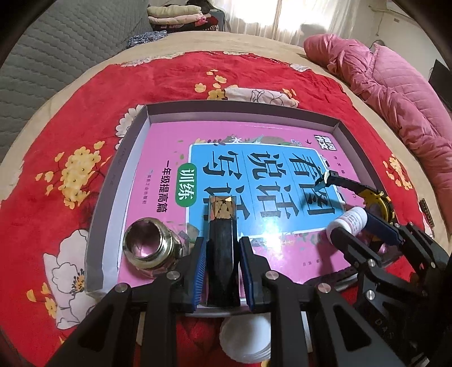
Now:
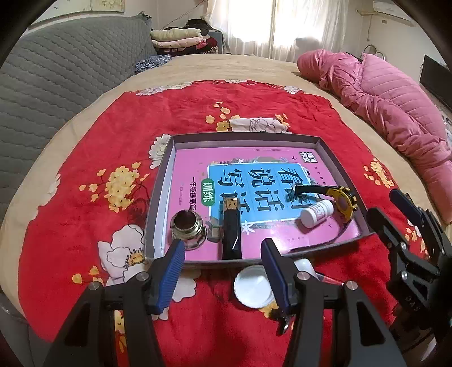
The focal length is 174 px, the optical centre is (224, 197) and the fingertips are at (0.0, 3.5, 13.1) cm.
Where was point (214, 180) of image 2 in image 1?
[197, 166]
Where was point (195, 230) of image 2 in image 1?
[160, 255]
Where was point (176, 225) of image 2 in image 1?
[129, 247]
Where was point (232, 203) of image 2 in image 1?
[223, 208]
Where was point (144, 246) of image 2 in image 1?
[85, 273]
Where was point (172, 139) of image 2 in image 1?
[145, 109]
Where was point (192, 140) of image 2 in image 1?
[173, 111]
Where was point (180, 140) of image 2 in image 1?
[157, 110]
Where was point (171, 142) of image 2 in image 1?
[143, 113]
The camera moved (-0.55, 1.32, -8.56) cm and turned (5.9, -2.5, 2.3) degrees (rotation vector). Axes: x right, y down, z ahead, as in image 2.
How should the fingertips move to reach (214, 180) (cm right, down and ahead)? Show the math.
In image 1: (197, 166)
Lens distortion: small
Corrected for the turn = (197, 166) rotated by (-5.9, 2.5, -2.3) degrees = (204, 185)
Disparity in x = 204 - 214 = -10 px
Pixels from centre = 204 - 224 = -20 px
Depth = (focal length * move right - pixels from centre * move ahead) / disparity = (174 * (-0.55) - (-20) * (-8.56)) / (-10) = (-95.7 - 171.2) / (-10) = -266.9 / (-10) = 26.7 cm
Right of the camera = (x - centre x) * depth / focal length = (214 - 224) * 26.7 / 174 = -1.5 cm
Down from the camera = (y - centre y) * depth / focal length = (180 - 197) * 26.7 / 174 = -2.6 cm
From the fingertips = (right, down, depth) - fingertips = (-1.5, -2.6, 26.7) - (0.0, 3.5, 13.1) = (-1.5, -6.1, 13.6) cm
Between the fingers? no
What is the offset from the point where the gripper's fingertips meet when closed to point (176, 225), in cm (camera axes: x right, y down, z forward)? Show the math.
In image 1: (129, 247)
Lens distortion: too large to triangulate
Estimated depth ~ 18.0 cm
Right of the camera ~ -5.1 cm
Down from the camera ~ 3.0 cm
From the fingertips = (right, down, depth) - fingertips = (-5.1, 3.0, 18.0) - (0.0, 3.5, 13.1) = (-5.1, -0.5, 4.9) cm
Between the fingers? no
